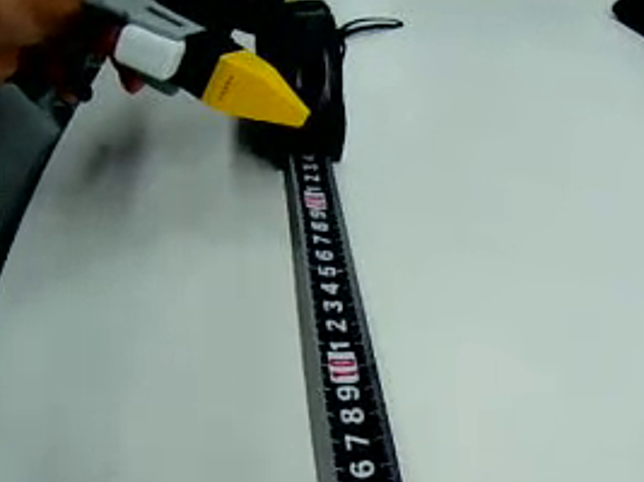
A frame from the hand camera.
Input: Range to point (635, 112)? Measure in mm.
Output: 338
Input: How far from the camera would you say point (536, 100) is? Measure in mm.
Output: 344
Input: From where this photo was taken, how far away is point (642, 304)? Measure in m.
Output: 0.203
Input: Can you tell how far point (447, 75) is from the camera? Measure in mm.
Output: 373
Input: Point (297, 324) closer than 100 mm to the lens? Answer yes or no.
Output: No.
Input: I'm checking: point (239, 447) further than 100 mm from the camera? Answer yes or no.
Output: Yes.
